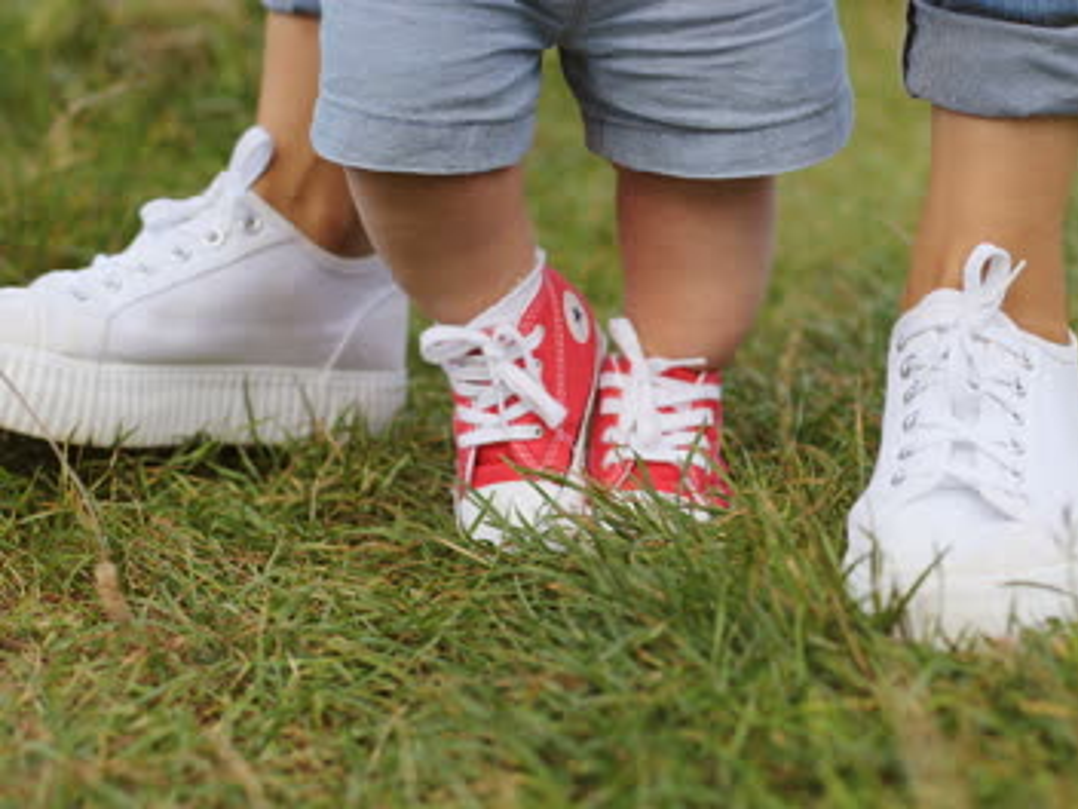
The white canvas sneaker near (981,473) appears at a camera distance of 0.88 m.
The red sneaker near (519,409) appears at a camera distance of 0.98 m.
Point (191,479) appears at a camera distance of 1.02 m.
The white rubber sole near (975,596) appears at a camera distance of 0.84 m.
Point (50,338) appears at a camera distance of 1.01 m.
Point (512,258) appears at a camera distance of 0.97 m.
